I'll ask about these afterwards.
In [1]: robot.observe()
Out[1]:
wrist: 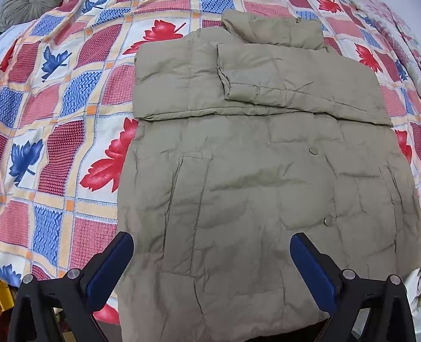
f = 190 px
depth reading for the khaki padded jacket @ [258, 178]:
23.0 cm.
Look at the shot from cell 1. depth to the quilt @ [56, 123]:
28.0 cm.
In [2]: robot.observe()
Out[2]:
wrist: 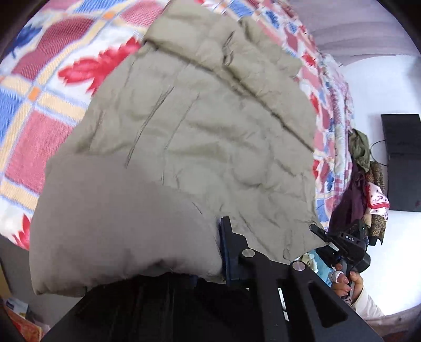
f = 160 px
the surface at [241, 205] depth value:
23.3 cm.
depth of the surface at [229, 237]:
9.3 cm.
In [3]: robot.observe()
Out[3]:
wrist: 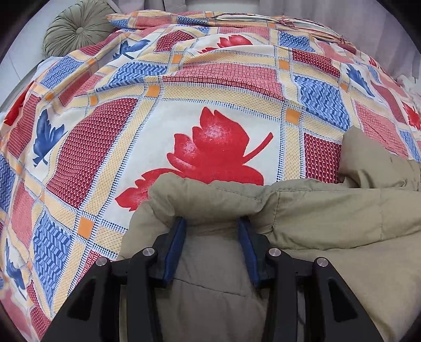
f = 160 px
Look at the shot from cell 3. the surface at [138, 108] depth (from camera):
17.0 cm.
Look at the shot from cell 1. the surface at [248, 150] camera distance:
24.5 cm.
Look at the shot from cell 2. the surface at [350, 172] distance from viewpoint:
63.4 cm.
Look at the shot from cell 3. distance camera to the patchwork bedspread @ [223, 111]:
16.6 cm.
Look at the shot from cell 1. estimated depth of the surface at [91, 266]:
6.8 cm.
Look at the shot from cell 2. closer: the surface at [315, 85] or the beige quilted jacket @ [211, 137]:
The beige quilted jacket @ [211, 137].
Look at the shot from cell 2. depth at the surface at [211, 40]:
20.5 cm.
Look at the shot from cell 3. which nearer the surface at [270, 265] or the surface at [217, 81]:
The surface at [270, 265].
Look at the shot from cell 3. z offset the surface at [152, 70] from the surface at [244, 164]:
6.0 cm.
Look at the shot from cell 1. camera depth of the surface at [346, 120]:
27.5 cm.
